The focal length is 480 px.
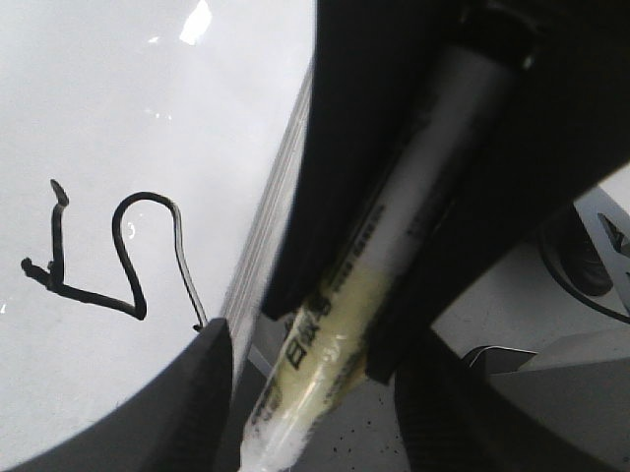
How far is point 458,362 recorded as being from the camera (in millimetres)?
92

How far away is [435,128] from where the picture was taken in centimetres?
8.2

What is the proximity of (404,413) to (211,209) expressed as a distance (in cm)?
16.7

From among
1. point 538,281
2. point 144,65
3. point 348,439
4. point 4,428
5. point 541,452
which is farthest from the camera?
point 538,281

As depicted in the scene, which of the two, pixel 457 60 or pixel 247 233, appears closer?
pixel 457 60

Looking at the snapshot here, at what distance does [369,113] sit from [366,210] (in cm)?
1.9

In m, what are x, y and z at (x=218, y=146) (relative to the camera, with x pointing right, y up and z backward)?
(-0.052, 0.038, -0.260)

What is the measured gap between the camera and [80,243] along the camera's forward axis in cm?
20.6

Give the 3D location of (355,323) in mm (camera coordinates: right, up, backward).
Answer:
(8, -21, -95)

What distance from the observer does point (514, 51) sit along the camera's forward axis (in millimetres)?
75

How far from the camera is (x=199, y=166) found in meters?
0.250

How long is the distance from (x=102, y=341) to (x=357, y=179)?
16.2 cm

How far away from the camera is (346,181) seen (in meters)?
0.084

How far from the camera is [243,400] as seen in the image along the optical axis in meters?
0.231

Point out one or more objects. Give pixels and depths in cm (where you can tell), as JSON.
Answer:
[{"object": "dark cable", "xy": [564, 282]}, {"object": "marker", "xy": [423, 177], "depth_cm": 8.4}]

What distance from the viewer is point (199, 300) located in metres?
0.232

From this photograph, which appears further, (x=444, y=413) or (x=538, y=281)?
(x=538, y=281)
